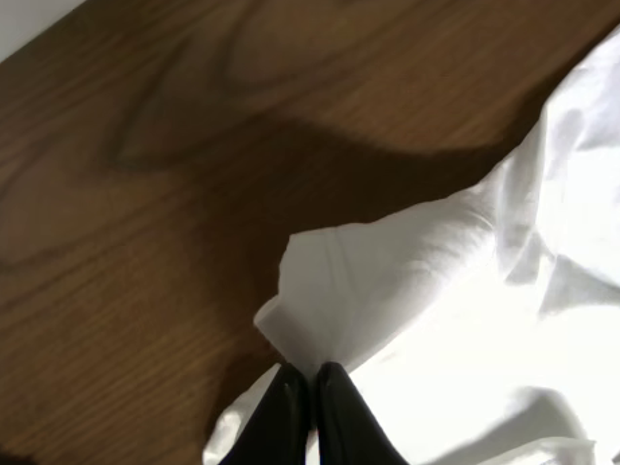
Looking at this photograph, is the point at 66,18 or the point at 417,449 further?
the point at 66,18

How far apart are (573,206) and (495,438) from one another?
0.151 m

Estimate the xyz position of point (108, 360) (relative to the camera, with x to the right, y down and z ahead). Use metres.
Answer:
(-0.127, 0.081, 0.274)

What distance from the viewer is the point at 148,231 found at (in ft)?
0.918

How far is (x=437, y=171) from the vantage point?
0.276 m

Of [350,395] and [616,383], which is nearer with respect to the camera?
[350,395]

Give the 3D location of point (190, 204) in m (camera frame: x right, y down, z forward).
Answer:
(-0.077, -0.018, 0.280)

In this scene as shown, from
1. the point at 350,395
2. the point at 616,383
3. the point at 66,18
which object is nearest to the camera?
the point at 350,395

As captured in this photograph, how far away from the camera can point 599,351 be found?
26.1 centimetres

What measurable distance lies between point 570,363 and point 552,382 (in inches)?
0.63

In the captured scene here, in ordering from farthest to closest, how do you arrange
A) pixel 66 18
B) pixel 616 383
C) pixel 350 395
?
pixel 66 18, pixel 616 383, pixel 350 395

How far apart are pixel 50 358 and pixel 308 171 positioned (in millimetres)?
202

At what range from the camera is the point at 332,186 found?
0.911 ft

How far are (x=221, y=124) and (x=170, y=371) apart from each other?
16.0 centimetres

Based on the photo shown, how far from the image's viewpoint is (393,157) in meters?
0.278

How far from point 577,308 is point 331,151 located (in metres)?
0.179

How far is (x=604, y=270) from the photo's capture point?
0.266 m

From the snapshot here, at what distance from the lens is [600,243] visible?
0.267m

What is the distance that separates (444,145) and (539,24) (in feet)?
0.339

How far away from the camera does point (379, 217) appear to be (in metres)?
0.276

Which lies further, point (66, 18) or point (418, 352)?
point (66, 18)

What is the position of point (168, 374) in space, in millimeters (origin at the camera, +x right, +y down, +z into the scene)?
(-88, 88, 272)

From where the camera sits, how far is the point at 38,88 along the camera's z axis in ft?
0.955
